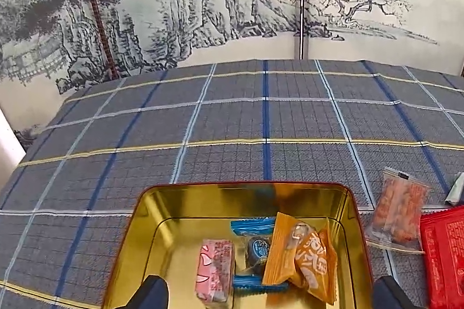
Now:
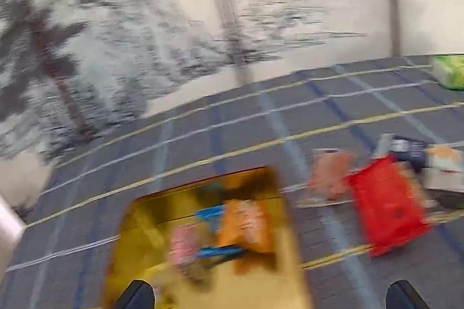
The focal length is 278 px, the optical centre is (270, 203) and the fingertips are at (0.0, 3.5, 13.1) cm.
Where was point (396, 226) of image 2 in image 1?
out of view
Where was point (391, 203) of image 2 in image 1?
out of view
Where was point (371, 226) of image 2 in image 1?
[437, 291]
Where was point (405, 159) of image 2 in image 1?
out of view
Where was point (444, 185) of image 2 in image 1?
out of view
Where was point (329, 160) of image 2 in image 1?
[401, 188]
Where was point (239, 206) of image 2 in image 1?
[295, 230]
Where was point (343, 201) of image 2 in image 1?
[411, 249]
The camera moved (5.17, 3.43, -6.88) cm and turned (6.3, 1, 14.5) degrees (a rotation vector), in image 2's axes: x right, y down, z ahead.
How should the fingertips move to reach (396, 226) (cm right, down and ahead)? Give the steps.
In image 1: out of view, so can't triangulate
Depth ≈ 23.9 cm
Right of the camera ≈ 11.7 cm
Down from the camera ≈ 2.2 cm
Offset = (right, down, depth) - fingertips = (11.7, 2.2, 23.9) - (0.0, 3.5, 13.1) = (11.7, -1.3, 10.8) cm
Between the fingers? no
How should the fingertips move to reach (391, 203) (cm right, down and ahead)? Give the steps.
In image 1: out of view, so can't triangulate
Depth ≈ 25.6 cm
Right of the camera ≈ 12.0 cm
Down from the camera ≈ 0.0 cm
Offset = (right, down, depth) - fingertips = (12.0, 0.0, 25.6) - (0.0, 3.5, 13.1) = (12.0, -3.5, 12.5) cm
Between the fingers? no
